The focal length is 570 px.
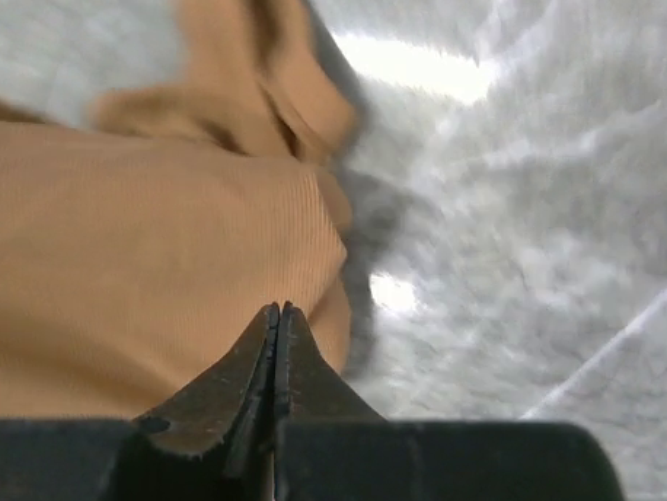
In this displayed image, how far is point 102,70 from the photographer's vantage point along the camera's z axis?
299 millimetres

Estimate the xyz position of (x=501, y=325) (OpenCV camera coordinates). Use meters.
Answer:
(0.070, 0.032, 0.245)

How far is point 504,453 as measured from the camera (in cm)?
3.3

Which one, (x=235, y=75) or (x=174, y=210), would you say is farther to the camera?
(x=235, y=75)

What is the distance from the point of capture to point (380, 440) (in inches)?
1.30

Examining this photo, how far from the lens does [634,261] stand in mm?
222

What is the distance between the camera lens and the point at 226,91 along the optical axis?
24.7 cm

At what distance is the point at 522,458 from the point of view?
3.3 centimetres

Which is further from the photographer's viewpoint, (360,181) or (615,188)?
(360,181)

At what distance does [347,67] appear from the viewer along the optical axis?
0.250 meters

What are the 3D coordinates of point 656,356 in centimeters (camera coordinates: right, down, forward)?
(12.4, 4.1, 22.5)

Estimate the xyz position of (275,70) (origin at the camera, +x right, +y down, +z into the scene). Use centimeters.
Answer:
(-2.4, -7.5, 23.8)

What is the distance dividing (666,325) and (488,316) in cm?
6.5

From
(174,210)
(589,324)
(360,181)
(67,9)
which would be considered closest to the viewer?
(174,210)

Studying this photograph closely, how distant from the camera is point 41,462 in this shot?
0.103 feet

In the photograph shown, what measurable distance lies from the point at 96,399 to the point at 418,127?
0.171 metres

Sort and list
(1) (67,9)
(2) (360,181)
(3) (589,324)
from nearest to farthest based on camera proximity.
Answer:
1. (3) (589,324)
2. (2) (360,181)
3. (1) (67,9)

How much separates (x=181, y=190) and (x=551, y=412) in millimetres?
176

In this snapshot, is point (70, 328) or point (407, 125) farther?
point (407, 125)

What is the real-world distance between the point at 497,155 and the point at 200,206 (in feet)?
0.394

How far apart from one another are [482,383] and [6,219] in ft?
0.660

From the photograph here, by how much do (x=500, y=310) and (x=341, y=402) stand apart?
0.572 feet

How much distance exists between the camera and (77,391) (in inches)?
8.47
